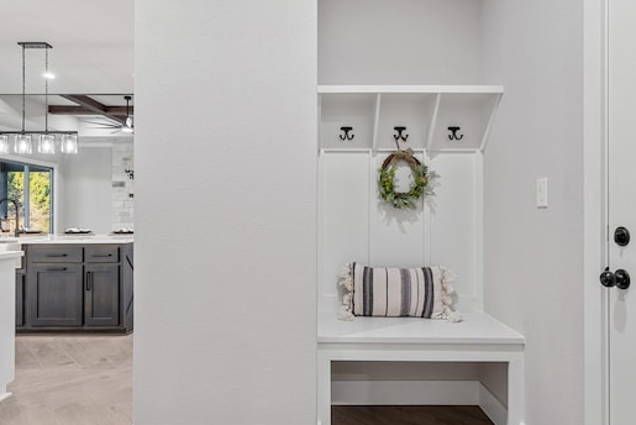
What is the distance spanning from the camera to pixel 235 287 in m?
2.02

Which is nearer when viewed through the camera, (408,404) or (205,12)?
(205,12)

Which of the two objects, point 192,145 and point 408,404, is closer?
point 192,145

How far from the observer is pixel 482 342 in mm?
2054

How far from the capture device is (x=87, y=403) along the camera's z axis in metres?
2.70

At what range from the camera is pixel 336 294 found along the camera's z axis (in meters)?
2.61

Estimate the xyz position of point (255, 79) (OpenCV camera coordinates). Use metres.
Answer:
(-0.28, -0.60, 2.00)

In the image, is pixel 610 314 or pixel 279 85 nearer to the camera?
pixel 610 314

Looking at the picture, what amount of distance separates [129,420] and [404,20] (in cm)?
275

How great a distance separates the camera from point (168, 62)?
200 centimetres

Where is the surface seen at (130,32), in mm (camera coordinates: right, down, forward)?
(-1559, -1494, 3719)

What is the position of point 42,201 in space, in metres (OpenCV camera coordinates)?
(-5.08, -0.19, 8.28)

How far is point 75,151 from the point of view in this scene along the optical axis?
196 inches

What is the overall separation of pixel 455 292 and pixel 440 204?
0.52 metres

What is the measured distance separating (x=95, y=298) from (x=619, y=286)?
4.42 m

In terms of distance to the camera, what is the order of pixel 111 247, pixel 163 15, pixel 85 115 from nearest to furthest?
pixel 163 15 < pixel 111 247 < pixel 85 115

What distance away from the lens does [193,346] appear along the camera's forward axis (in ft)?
6.61

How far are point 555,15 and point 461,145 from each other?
3.03 ft

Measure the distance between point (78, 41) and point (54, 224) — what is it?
18.6 ft

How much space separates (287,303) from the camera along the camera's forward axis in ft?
6.62

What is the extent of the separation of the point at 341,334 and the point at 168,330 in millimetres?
789

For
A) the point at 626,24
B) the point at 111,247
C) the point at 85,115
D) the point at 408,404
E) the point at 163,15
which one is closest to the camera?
the point at 626,24

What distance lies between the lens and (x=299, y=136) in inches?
79.2
